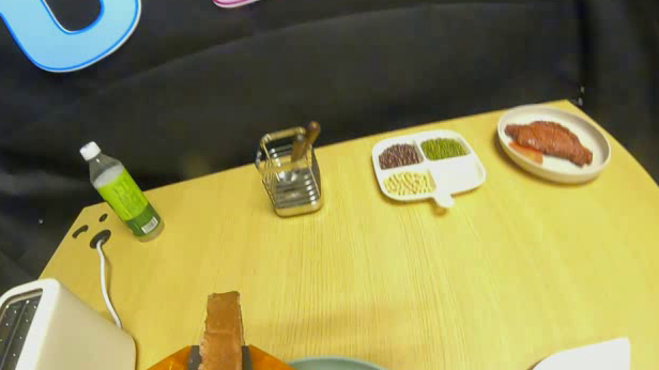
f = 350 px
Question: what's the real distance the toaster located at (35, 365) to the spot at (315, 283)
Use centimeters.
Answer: about 30.7 cm

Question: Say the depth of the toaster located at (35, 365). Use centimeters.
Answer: about 16.1 cm

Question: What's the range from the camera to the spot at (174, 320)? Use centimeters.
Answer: about 36.6 cm

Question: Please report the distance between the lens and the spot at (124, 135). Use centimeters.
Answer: about 61.4 cm

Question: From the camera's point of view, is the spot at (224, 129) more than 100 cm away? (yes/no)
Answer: no

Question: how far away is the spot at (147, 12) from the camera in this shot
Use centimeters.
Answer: about 47.5 cm

